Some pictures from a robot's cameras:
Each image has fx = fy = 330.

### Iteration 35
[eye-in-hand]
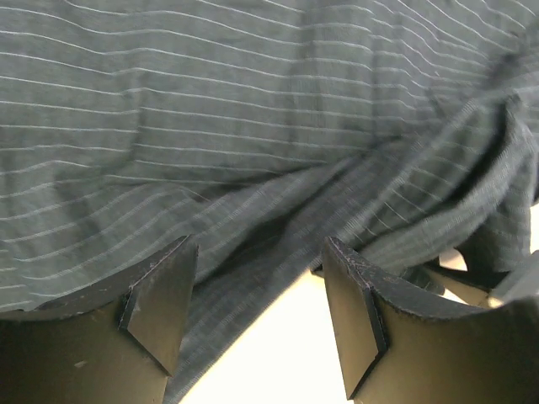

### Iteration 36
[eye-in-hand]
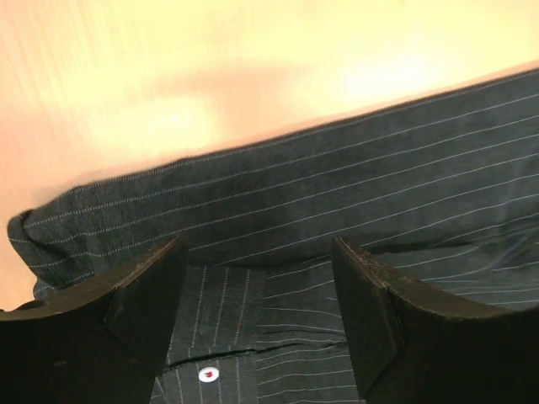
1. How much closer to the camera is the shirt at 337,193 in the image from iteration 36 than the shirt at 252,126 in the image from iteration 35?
2.2 in
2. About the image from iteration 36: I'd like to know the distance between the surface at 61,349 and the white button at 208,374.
About 5.4 in
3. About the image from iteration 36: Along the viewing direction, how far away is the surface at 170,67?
About 6.1 in
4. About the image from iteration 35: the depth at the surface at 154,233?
About 8.5 in
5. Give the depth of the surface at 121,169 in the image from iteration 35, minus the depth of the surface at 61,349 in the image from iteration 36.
5.7 in
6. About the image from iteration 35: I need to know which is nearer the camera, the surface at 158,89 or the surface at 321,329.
The surface at 158,89
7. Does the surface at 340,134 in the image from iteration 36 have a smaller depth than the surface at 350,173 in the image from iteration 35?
Yes
